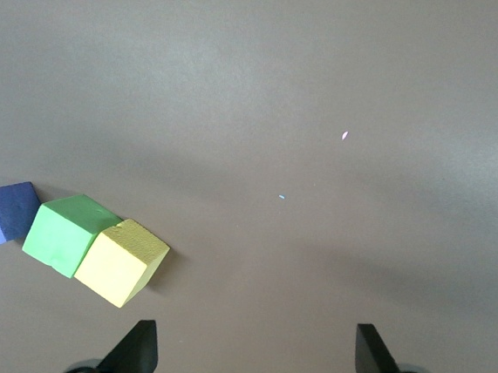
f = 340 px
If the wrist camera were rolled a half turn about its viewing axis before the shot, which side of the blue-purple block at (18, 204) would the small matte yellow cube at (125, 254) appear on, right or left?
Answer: Left.
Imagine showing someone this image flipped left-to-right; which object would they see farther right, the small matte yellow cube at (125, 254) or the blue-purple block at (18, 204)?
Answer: The blue-purple block.
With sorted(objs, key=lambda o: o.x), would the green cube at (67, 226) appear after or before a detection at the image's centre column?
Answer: Before.
